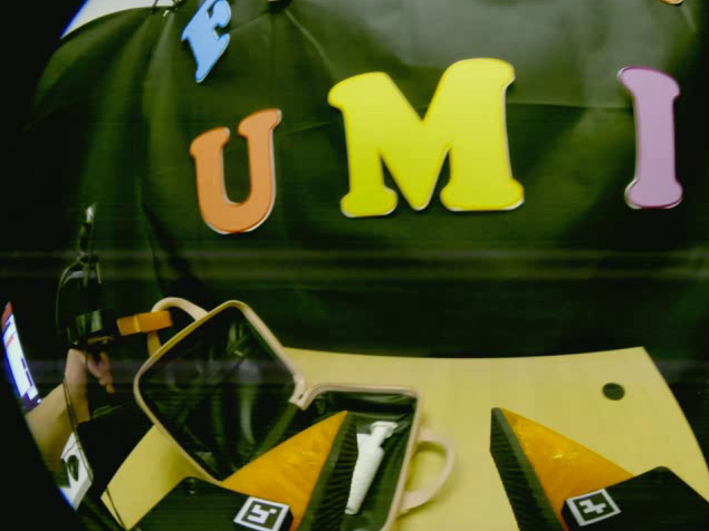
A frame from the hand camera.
Operator: How far is the surface at (x=338, y=117) from where the picture was taken?
Options: 148.3 centimeters | 75.4 centimeters
Robot: 75.4 centimeters
Operator: Is it the case that the surface at (x=276, y=490) is closer to the camera than the surface at (x=308, y=67)?
Options: Yes | No
Robot: Yes
Operator: For my depth test, please say which of the surface at (x=581, y=138) and the surface at (x=281, y=83) is the farther object.
Options: the surface at (x=281, y=83) | the surface at (x=581, y=138)
Robot: the surface at (x=281, y=83)
